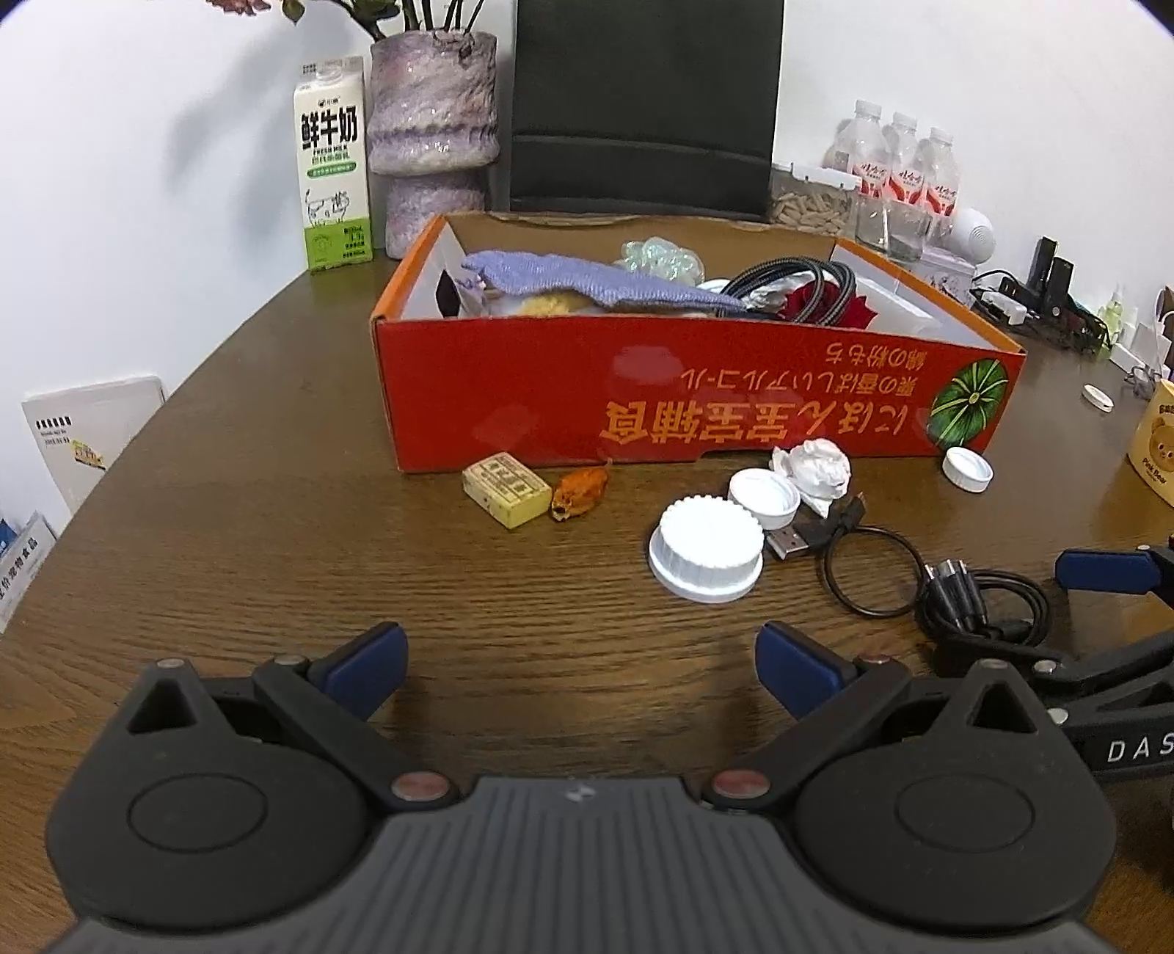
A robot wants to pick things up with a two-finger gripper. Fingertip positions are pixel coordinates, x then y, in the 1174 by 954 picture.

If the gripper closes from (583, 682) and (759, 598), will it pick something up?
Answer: No

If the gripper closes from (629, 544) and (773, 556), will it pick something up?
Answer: Yes

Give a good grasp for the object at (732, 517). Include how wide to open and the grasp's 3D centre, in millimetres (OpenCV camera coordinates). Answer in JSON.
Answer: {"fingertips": [[624, 538], [787, 580]], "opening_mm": 62, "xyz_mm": [45, 25, 195]}

